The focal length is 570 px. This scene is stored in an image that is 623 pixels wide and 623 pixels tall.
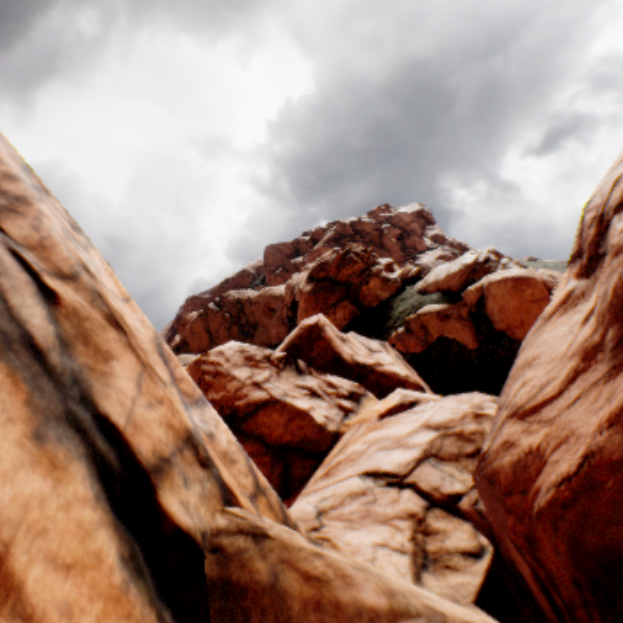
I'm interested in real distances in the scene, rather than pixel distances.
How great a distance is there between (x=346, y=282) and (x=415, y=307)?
12.4m

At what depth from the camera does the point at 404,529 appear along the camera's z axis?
1215 cm

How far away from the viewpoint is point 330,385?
23971 mm

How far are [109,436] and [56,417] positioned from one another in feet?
2.92

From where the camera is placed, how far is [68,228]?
373 inches

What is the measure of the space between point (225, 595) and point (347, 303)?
5675 cm

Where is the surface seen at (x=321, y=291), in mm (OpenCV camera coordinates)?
(768, -2685, 65224)

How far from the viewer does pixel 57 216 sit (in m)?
9.26

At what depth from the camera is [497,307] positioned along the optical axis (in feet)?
148

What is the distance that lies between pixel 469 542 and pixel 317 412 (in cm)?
996

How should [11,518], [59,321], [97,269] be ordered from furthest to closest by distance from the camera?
[97,269] → [59,321] → [11,518]

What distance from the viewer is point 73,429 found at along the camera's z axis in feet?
20.9

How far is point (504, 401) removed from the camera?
32.6 feet

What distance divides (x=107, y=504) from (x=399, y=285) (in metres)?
55.5

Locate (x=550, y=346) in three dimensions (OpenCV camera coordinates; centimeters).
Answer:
(380, 47, 991)

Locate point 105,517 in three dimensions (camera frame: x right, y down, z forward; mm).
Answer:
(-2205, 2127, 6175)

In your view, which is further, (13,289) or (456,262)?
(456,262)

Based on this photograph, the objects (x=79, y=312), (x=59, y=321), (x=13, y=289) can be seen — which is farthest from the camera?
(x=79, y=312)

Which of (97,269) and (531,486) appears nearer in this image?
(531,486)

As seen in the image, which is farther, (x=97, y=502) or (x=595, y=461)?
(x=595, y=461)

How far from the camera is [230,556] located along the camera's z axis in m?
7.64

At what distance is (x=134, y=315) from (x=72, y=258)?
218 cm

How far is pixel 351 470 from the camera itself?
15663mm
